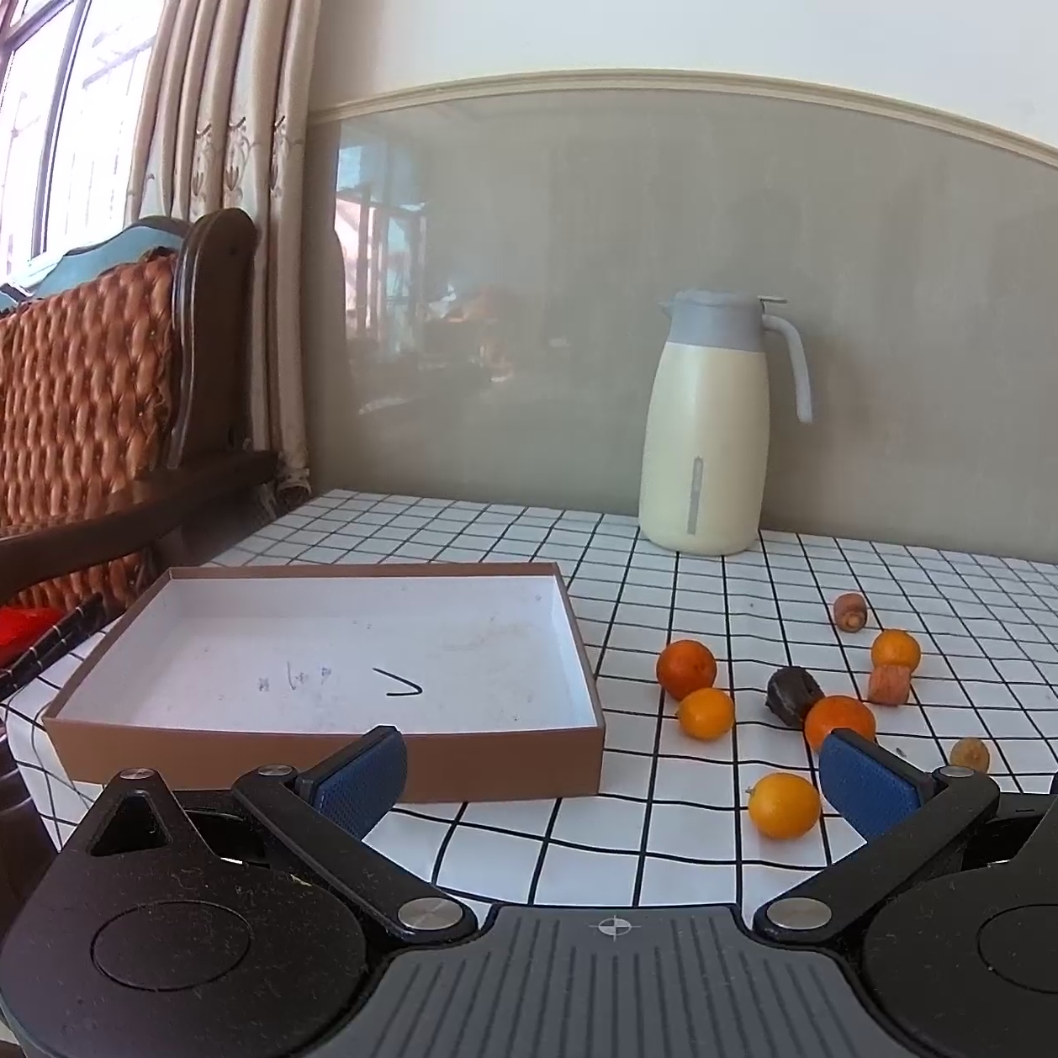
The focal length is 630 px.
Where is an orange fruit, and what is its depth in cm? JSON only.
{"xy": [688, 666], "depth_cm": 39.7}
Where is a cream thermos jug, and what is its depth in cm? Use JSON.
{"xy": [706, 438], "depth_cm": 60.9}
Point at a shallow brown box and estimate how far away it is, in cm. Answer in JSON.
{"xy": [225, 674], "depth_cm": 38.2}
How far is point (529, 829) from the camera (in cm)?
29.7
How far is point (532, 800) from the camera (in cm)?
31.6
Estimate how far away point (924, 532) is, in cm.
74.5
